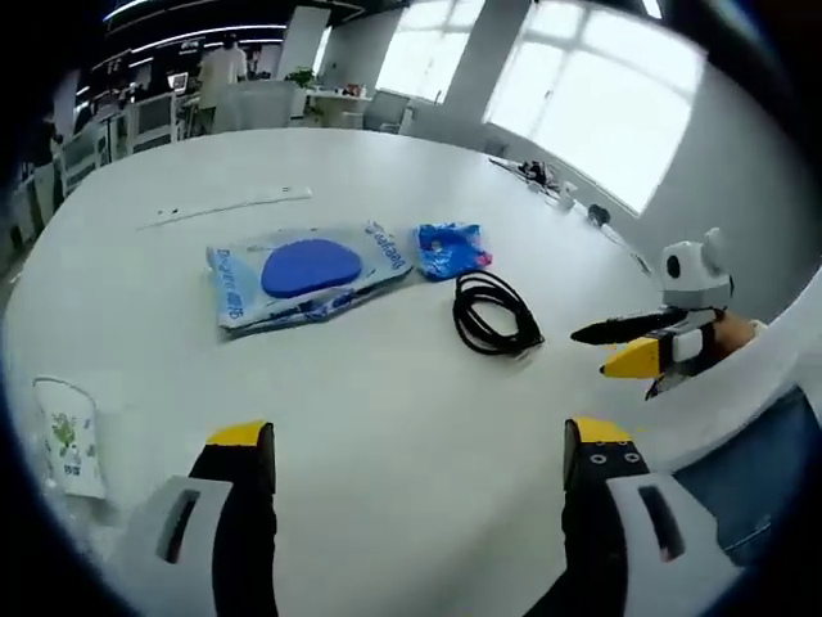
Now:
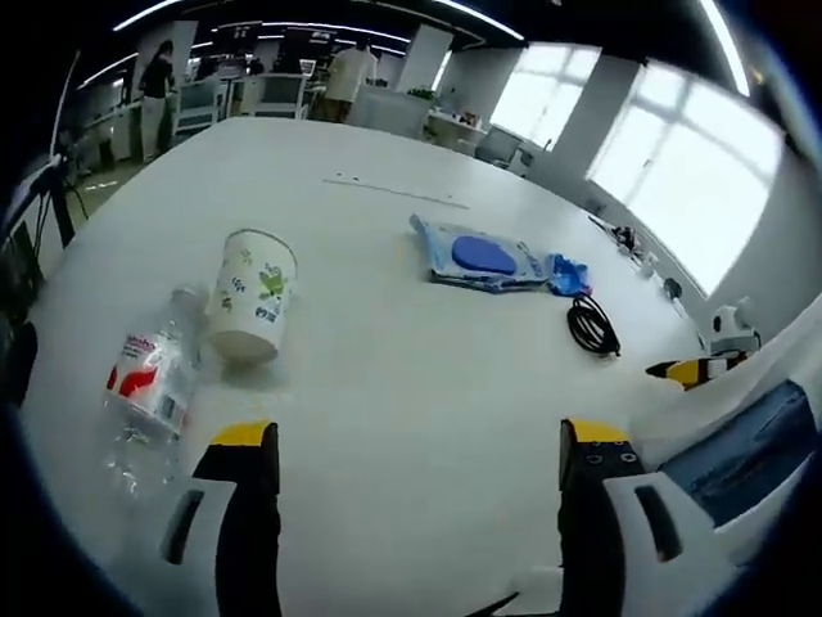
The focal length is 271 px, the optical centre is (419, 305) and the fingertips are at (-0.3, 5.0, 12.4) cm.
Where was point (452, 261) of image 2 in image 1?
[262, 294]
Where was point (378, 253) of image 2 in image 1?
[174, 317]
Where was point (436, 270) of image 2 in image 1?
[229, 323]
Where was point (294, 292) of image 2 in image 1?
[96, 412]
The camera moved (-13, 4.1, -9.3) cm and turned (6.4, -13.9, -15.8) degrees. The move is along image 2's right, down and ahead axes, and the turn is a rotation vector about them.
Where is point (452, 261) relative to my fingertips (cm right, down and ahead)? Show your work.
Match in image 1: (262, 294)
Lens distortion: too large to triangulate
Depth by eye ≈ 35.0 cm
Right of the camera = (x − centre x) × depth / focal length = (452 − 419) × 35.0 / 271 = 4.3 cm
Down from the camera = (y − centre y) × depth / focal length = (261 − 305) × 35.0 / 271 = -5.7 cm
From the fingertips = (right, down, depth) − fingertips = (4.3, -5.7, 35.0) − (-0.3, 5.0, 12.4) = (4.6, -10.7, 22.6) cm
Would the fingertips close on that exact spot? no
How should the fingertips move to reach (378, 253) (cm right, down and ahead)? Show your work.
Match in image 1: (174, 317)
Lens distortion: too large to triangulate
Depth by eye ≈ 32.2 cm
Right of the camera = (x − centre x) × depth / focal length = (378 − 419) × 32.2 / 271 = -4.9 cm
Down from the camera = (y − centre y) × depth / focal length = (253 − 305) × 32.2 / 271 = -6.2 cm
From the fingertips = (right, down, depth) − fingertips = (-4.9, -6.2, 32.2) − (-0.3, 5.0, 12.4) = (-4.6, -11.2, 19.8) cm
Would the fingertips close on that exact spot? no
